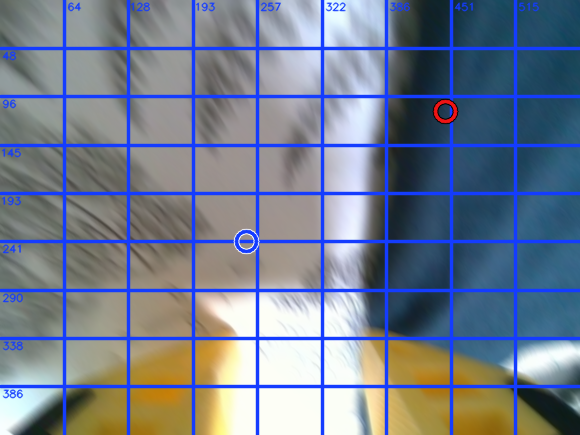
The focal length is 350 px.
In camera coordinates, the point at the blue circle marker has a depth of 7.6 cm.
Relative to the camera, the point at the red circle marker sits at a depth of 7.3 cm.
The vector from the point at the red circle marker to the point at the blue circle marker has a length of 5.0 cm.
